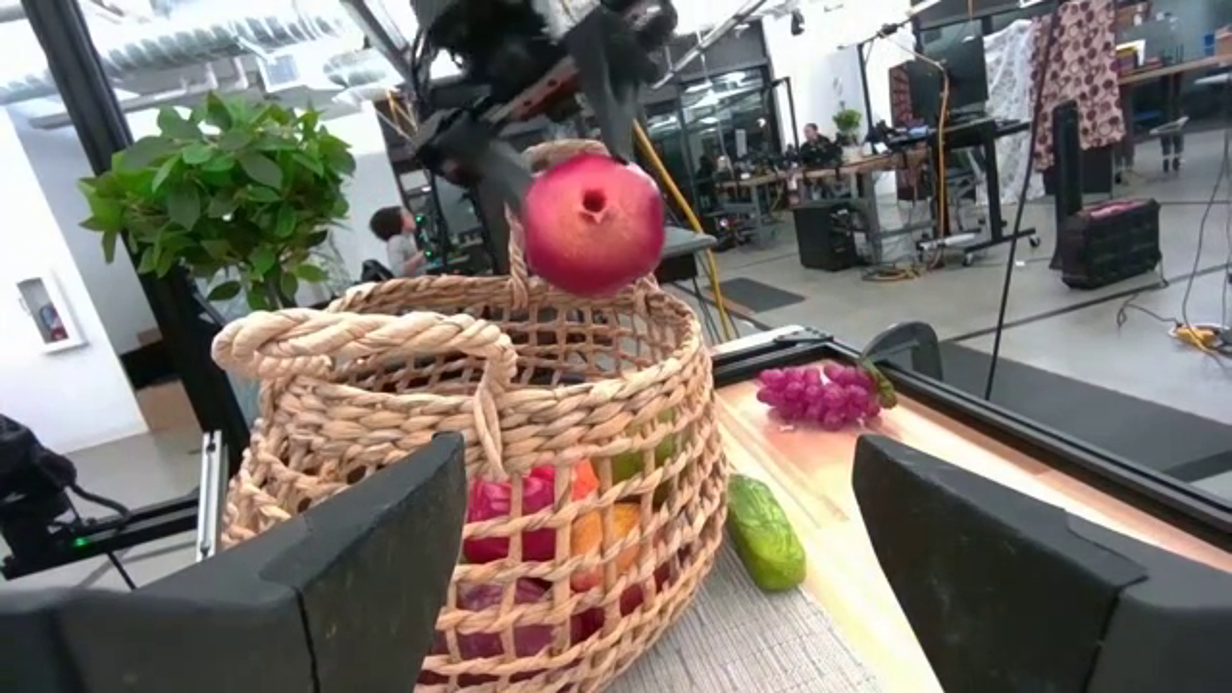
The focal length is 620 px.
Q1. How much jaw opening does the cucumber at (767,534) require?
A1. 0.038 meters.

